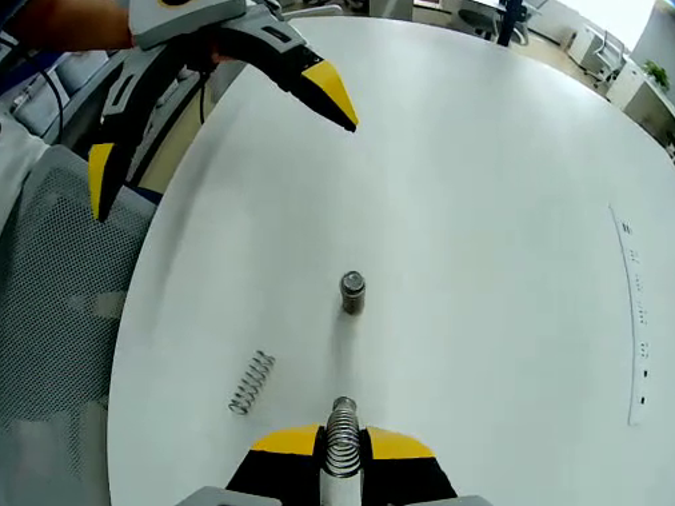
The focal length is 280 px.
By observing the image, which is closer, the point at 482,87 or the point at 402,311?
the point at 402,311

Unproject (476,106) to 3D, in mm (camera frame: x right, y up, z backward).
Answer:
(189, 210, -322)

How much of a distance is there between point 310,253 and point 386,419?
0.478ft

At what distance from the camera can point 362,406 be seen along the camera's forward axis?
7.23 inches

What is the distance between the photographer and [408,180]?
0.264 m

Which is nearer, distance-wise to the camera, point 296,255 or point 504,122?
point 296,255

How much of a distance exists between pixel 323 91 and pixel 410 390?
0.208 meters

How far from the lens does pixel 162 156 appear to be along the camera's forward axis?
4.475ft

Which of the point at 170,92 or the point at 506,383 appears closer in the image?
the point at 506,383

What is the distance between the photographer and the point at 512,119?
1.033ft

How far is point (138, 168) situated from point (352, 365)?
1.602 meters

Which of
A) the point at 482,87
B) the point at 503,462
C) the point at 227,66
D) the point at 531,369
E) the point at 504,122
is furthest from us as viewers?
the point at 227,66

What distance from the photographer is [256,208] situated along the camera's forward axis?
0.257m

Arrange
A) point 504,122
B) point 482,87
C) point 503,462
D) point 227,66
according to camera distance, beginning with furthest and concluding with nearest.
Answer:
point 227,66
point 482,87
point 504,122
point 503,462

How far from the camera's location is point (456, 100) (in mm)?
325

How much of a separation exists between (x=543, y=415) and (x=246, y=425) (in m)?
0.254

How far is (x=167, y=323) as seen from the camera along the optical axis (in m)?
0.214

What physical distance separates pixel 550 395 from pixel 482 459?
86mm

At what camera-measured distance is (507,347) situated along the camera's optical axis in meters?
0.196

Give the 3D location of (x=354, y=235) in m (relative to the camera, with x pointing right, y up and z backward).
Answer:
(0.014, 0.015, -0.241)

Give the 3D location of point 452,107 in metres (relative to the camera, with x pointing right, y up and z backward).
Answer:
(0.149, 0.196, -0.317)

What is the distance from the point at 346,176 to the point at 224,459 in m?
0.272

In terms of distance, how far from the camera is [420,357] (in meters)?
0.197
